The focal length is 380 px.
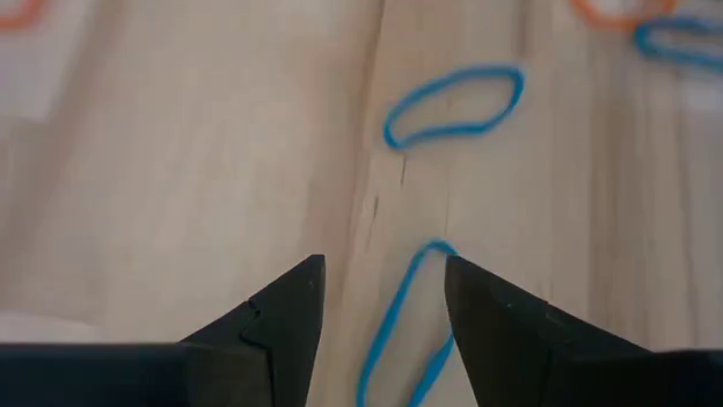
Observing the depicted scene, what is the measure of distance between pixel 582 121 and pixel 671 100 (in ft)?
0.18

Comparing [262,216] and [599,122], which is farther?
[599,122]

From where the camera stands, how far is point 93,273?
5.84 inches

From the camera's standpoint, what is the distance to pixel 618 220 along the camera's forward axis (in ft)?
0.59

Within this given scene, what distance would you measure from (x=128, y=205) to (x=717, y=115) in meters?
0.30

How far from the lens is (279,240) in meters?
0.16

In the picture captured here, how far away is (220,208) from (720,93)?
0.27m

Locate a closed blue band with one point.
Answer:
(454, 107)

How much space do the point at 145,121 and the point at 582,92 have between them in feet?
0.71

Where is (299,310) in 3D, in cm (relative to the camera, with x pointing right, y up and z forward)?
(-1.2, -2.1, 7.3)

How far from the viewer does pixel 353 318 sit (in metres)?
0.15

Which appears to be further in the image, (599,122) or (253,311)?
(599,122)

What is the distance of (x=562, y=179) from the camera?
7.13 inches

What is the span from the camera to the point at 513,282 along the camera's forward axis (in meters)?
0.17

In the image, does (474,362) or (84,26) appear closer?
(474,362)

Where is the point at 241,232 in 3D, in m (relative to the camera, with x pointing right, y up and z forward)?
(-0.051, -0.012, 0.159)

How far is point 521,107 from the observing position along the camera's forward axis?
0.19m

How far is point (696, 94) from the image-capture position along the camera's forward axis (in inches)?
7.99
